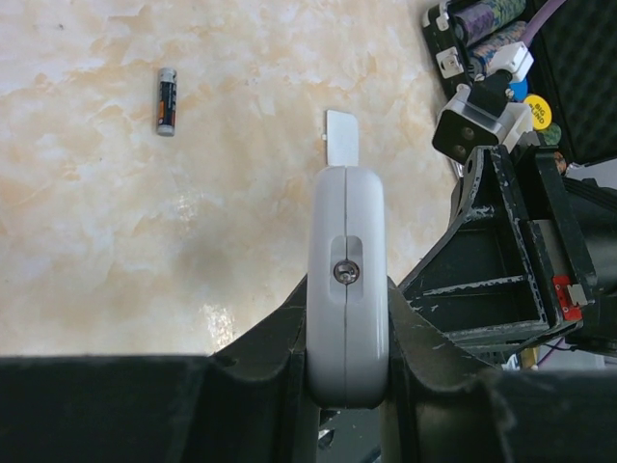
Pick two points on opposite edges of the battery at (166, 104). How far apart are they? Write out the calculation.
Physical size ≈ 4.4 cm
Edges: (165, 135), (168, 67)
Size in the image = √((168 - 165)² + (135 - 67)²) = 68 px
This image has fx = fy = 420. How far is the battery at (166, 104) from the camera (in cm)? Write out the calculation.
Distance = focal length × physical size / size in the image = 420 × 4.4 / 68 = 27.2 cm
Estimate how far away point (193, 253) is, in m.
0.277
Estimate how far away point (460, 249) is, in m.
0.207
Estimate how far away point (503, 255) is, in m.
0.204
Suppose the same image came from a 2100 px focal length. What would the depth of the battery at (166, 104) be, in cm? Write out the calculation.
Distance = focal length × physical size / size in the image = 2100 × 4.4 / 68 = 135.9 cm
